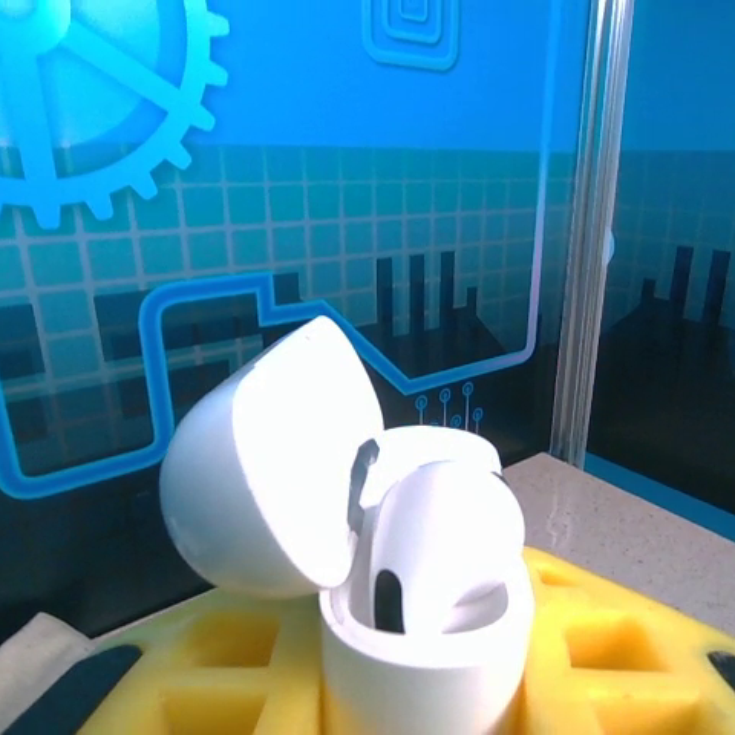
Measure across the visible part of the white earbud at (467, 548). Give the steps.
Actual size ≈ 1.5 cm
Endpoints: (371, 548), (521, 548)
Apparent size = 521 - 371 = 150 px
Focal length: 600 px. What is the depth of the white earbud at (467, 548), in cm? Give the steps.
Depth = focal length × actual size / apparent size = 600 × 1.5 / 150 = 6.0 cm
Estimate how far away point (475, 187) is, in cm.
66.1
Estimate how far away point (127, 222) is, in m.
0.452
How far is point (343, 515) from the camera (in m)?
0.065
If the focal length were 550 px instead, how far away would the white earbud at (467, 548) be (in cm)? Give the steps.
Depth = focal length × actual size / apparent size = 550 × 1.5 / 150 = 5.5 cm
